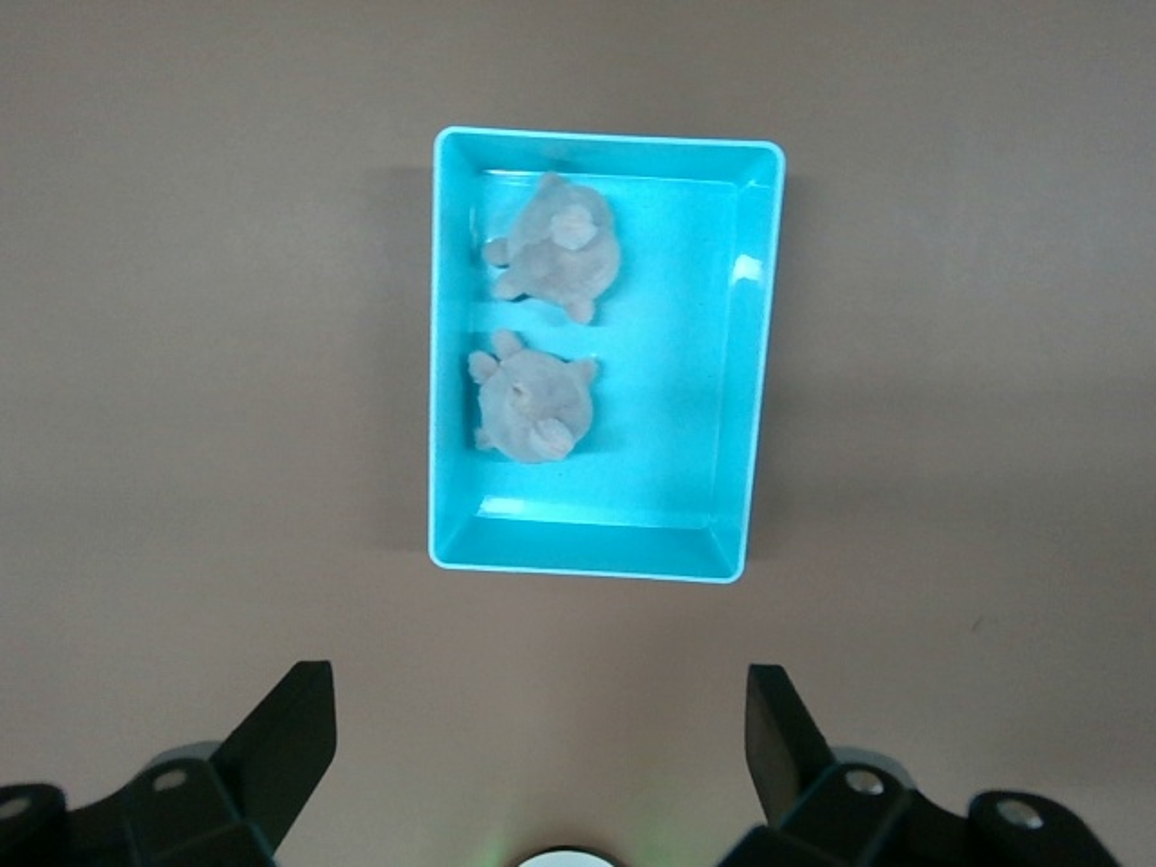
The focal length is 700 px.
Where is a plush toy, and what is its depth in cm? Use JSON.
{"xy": [560, 251], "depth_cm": 50.8}
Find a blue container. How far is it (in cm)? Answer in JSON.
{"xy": [647, 501], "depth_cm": 63.0}
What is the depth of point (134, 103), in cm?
57.0
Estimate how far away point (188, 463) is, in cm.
62.8
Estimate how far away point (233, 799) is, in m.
0.111
